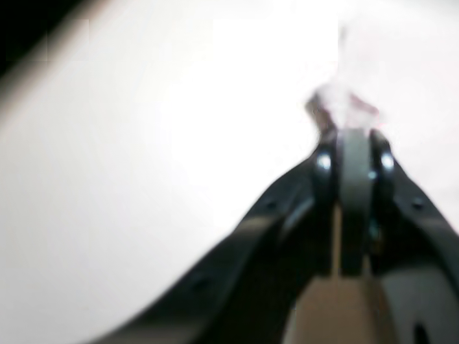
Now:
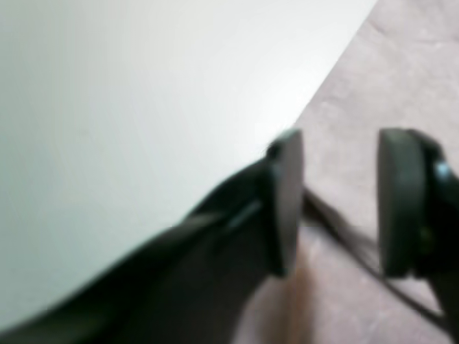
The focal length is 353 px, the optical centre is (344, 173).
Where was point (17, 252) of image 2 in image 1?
[39, 315]
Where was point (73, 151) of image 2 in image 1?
[67, 245]
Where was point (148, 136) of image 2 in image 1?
[114, 226]
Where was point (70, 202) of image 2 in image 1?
[68, 277]
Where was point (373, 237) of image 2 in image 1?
hidden
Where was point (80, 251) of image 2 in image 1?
[77, 306]
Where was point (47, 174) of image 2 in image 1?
[52, 263]
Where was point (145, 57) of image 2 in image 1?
[107, 177]
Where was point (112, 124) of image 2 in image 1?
[90, 224]
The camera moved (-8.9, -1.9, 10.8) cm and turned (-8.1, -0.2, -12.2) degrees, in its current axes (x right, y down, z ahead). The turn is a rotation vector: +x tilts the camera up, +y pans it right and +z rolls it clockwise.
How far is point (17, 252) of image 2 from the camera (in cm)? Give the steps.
Same point in image 1: (39, 315)
Lens distortion: too large to triangulate
Estimated depth ≈ 16.0 cm
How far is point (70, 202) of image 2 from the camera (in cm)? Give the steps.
Same point in image 1: (68, 277)
Lens distortion: small
Without the rotation = (68, 277) rotated by (8.1, 0.2, 12.2) degrees = (65, 166)
Parallax in y = 166 − 202 = -36 px
Pixels from centre = 166 − 173 = -7 px
Depth = (focal length × move down − pixels from centre × move ahead) / parallax = (353 × (-1.9) − (-7) × 10.8) / (-36) = (-670.7 − (-75.6)) / (-36) = -595.1 / (-36) = 16.5 cm
